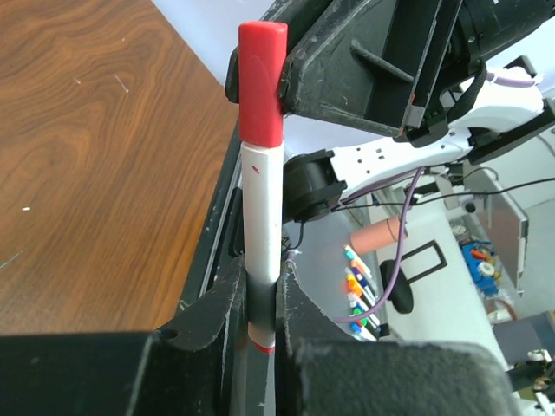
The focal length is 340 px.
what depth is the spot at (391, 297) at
188.2 centimetres
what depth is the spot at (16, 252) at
24.6 centimetres
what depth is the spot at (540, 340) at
193.5 centimetres
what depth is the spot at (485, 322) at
209.3 centimetres
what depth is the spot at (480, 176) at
81.6 centimetres
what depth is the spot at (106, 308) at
28.6 centimetres
